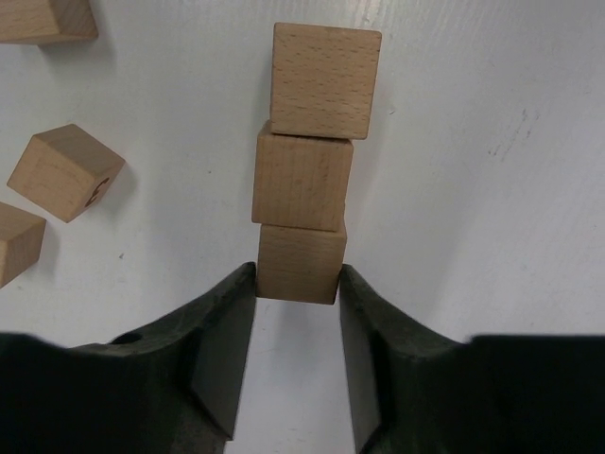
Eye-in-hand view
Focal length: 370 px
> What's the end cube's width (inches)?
1.1 in
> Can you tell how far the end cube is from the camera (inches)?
5.1 in
